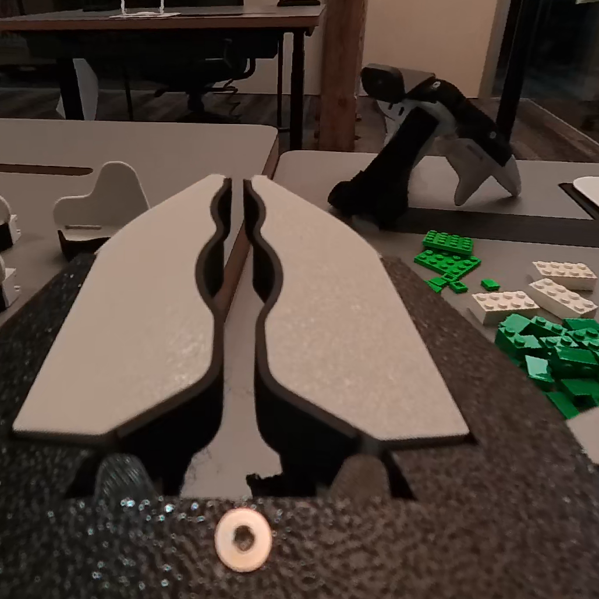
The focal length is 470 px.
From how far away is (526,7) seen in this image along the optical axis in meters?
1.28

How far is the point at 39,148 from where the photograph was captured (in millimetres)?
430

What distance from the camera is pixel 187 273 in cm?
8.9

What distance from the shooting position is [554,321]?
302 millimetres

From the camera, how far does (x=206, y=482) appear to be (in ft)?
0.66

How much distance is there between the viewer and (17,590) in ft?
0.16

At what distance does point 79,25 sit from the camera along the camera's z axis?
1366 millimetres

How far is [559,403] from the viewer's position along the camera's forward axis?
246 mm

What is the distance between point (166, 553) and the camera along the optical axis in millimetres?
53
